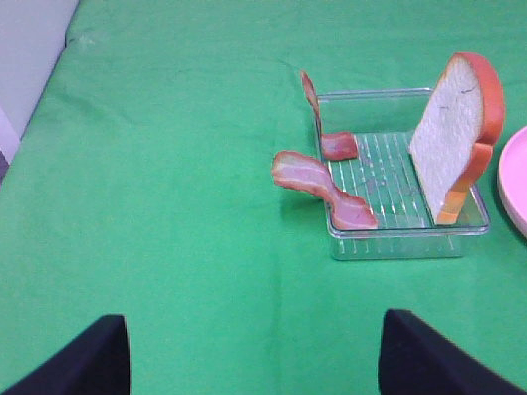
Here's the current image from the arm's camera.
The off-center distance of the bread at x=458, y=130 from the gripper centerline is 18.0 centimeters right.
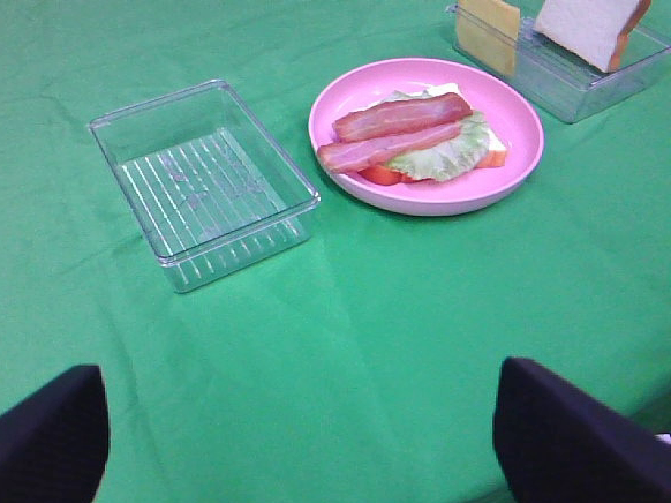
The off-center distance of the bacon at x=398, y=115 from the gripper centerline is 9.7 centimeters right.
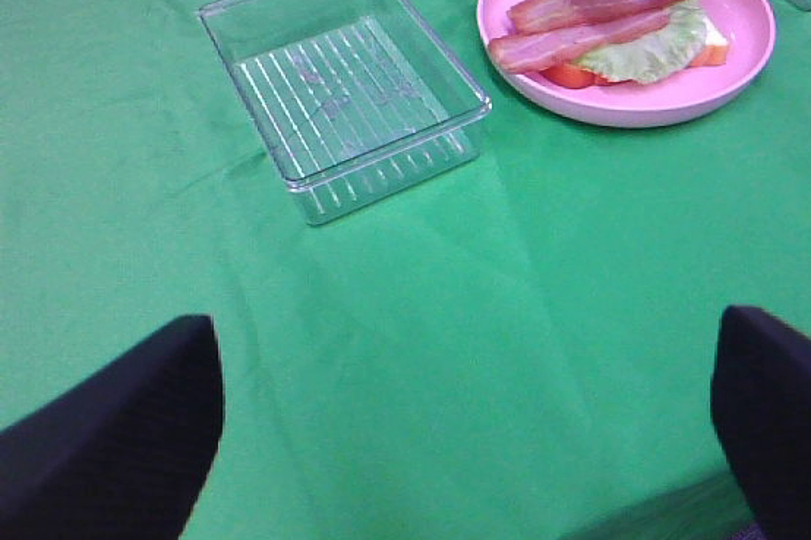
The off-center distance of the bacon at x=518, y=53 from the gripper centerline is 4.2 centimeters right.
